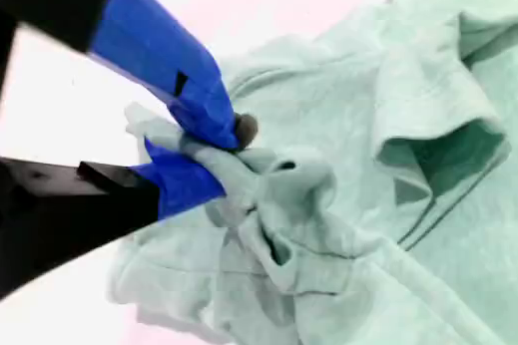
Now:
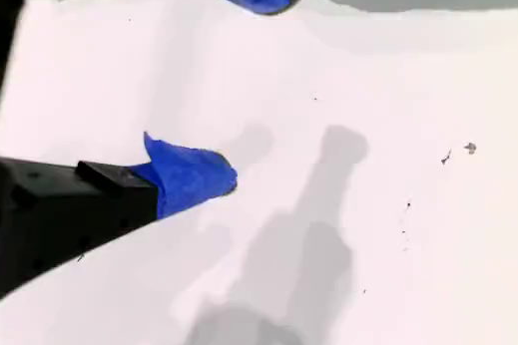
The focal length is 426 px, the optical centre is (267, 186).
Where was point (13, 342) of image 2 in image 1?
out of view
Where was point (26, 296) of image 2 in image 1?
out of view
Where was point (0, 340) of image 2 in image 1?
out of view
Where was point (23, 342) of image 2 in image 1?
out of view
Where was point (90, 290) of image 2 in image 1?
out of view
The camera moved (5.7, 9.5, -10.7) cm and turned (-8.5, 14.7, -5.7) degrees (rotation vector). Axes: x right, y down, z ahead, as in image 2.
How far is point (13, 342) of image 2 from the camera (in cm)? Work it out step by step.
Same point in image 1: out of view, so can't triangulate
Estimated depth ≈ 21.7 cm
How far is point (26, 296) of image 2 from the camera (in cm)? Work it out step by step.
Same point in image 1: out of view, so can't triangulate
Estimated depth ≈ 22.5 cm
